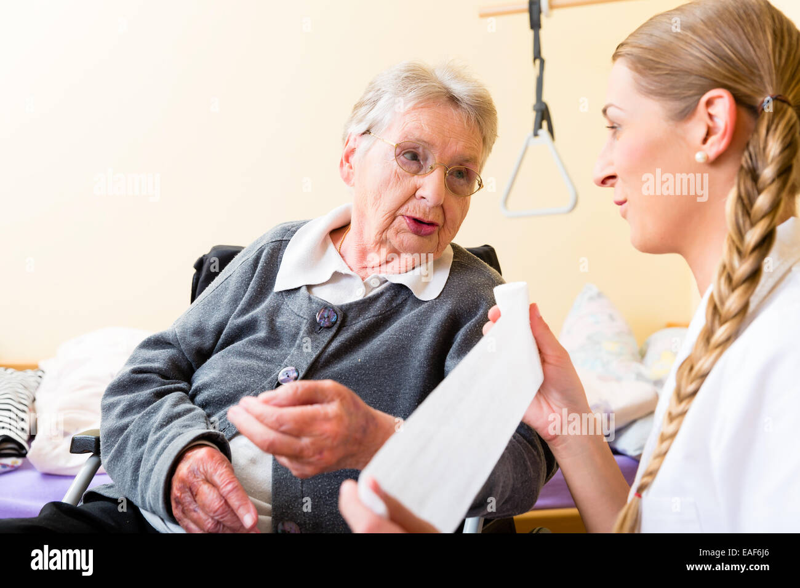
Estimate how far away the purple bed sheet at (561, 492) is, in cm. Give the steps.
Opposite edges: (538, 496), (637, 468)
Real size ≈ 28.9 cm
Size in the image = √((637 − 538)² + (496 − 468)²) = 103 px
Focal length ≈ 670 px
Depth = focal length × real size / size in the image = 670 × 28.9 / 103 = 188.0 cm
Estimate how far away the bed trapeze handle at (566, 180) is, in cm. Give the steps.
Opposite edges: (542, 128), (542, 216)
Real size ≈ 23.5 cm
Size in the image = 216 − 128 = 88 px
Depth = focal length × real size / size in the image = 670 × 23.5 / 88 = 178.9 cm
